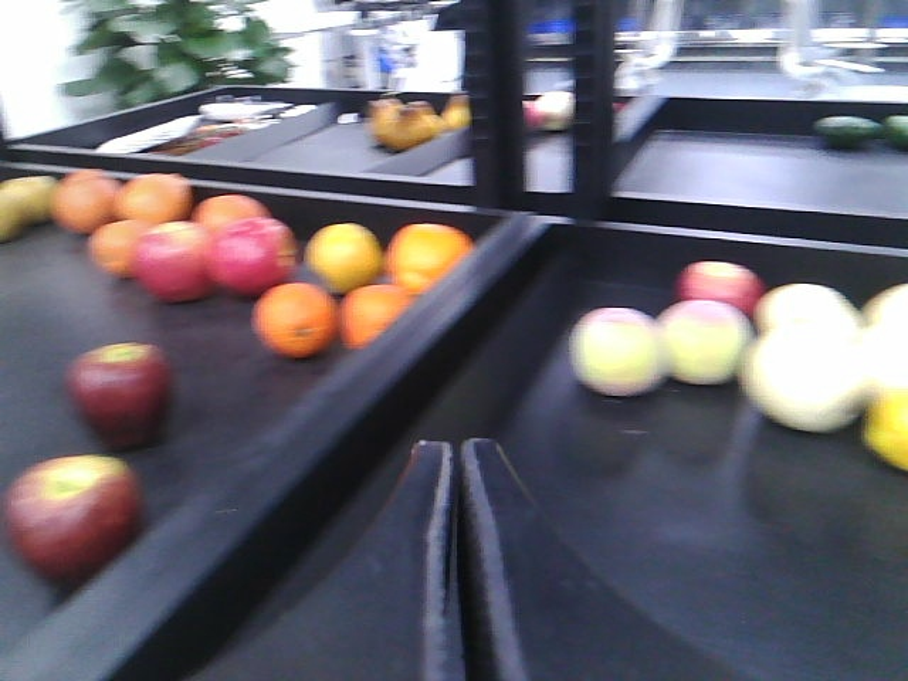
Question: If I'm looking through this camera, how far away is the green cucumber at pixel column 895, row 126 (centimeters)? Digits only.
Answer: 132.1

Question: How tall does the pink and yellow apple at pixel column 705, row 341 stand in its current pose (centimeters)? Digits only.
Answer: 6.1

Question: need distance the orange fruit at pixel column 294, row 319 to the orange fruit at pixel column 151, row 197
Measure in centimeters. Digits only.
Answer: 47.8

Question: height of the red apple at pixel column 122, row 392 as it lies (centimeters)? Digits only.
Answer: 8.1

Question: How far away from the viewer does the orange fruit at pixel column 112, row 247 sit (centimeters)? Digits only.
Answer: 90.5

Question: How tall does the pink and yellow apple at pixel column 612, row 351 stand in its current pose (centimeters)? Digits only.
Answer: 6.5

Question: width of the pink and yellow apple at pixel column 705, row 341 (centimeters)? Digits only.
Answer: 8.0

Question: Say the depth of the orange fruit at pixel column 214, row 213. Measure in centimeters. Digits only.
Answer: 92.6

